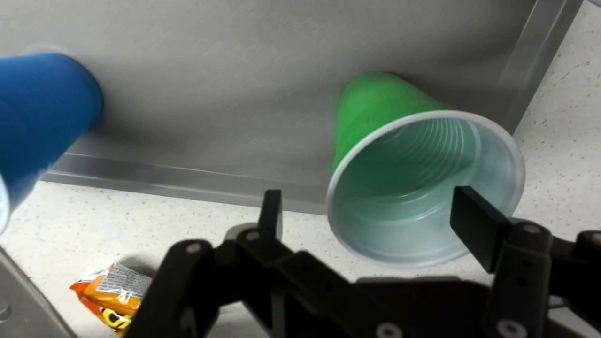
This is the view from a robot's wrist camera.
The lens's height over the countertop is 254mm.
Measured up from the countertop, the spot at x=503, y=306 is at 205mm.
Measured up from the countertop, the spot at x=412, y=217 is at 91mm.
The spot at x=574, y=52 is 0mm above the countertop.
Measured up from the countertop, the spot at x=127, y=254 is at 0mm.
